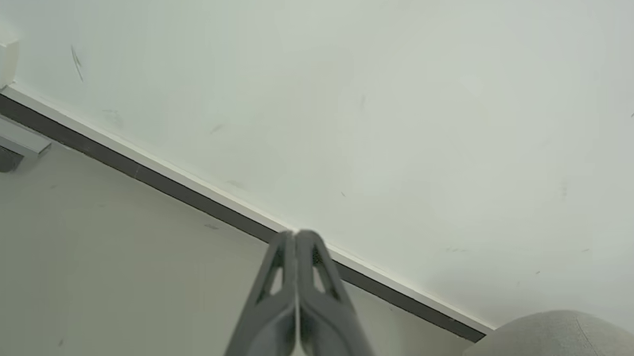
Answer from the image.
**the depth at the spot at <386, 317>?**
about 87.3 centimeters

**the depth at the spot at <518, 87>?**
about 67.2 centimeters

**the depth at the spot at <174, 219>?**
about 74.7 centimeters

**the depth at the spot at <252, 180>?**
about 77.3 centimeters

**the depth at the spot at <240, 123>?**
about 71.3 centimeters

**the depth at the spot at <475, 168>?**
about 74.7 centimeters

